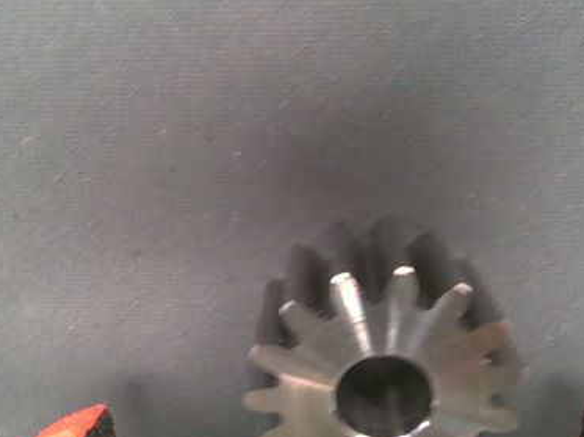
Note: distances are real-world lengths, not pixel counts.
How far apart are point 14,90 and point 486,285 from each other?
0.087m

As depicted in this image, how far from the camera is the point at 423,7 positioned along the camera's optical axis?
9.7cm

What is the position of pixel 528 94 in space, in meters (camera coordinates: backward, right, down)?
(-0.100, 0.038, -0.020)

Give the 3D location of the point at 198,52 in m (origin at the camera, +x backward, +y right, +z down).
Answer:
(-0.100, -0.015, -0.026)

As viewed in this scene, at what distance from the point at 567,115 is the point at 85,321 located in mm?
93

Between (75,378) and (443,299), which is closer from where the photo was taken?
(443,299)

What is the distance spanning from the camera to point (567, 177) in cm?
10.4

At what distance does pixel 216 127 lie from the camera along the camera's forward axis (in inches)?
4.05

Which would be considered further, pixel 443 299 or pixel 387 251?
pixel 387 251

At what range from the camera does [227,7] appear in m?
0.098

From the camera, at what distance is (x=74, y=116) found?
0.103m

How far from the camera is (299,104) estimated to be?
0.333 feet

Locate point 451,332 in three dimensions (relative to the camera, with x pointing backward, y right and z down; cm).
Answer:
(-8.4, 2.3, 1.6)

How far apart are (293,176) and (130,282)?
36mm

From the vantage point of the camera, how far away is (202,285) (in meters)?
0.111

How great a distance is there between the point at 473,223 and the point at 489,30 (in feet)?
0.103

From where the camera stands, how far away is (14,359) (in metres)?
0.116

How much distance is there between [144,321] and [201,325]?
0.035 ft

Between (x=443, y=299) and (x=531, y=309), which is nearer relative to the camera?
(x=443, y=299)

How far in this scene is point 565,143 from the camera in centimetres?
10.2
